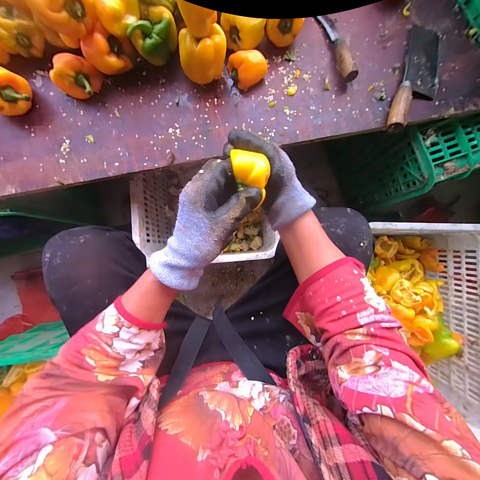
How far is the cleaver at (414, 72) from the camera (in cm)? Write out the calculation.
Edge pixels: (425, 27), (399, 129)
True span: about 20.7 cm
Span in pixels = sqrt((425 - 399)^2 + (129 - 27)^2) = 105 px
Focal length: about 210 px
Distance from the camera = focal length * true span / span in pixels = 210 * 20.7 / 105 = 41.4 cm
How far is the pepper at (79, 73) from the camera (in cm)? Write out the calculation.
Edge pixels: (49, 76), (102, 76)
True span: about 10.4 cm
Span in pixels = 102 - 49 = 53 px
Distance from the camera = focal length * true span / span in pixels = 210 * 10.4 / 53 = 41.2 cm
